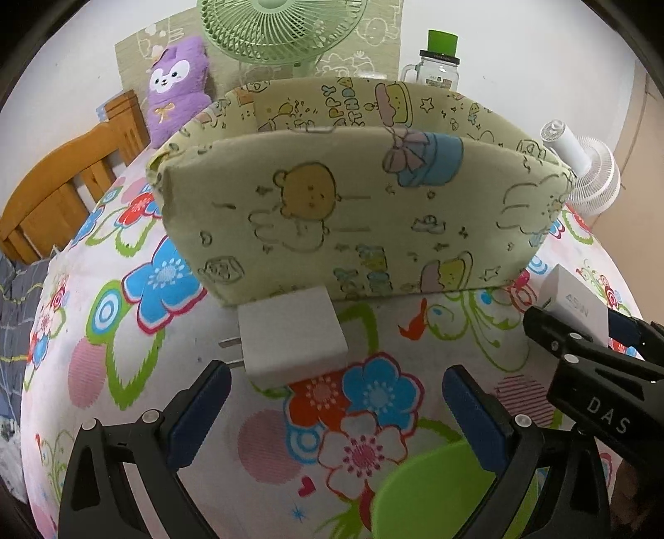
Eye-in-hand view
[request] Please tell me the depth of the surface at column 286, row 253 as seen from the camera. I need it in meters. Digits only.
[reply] 0.106
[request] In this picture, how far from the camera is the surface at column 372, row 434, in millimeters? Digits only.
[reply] 106
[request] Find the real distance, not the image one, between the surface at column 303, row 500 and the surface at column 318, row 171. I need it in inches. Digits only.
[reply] 5.3
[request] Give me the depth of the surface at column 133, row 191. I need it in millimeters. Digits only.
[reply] 248
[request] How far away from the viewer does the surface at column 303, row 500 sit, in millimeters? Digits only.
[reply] 87
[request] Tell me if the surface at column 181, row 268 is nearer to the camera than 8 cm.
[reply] no
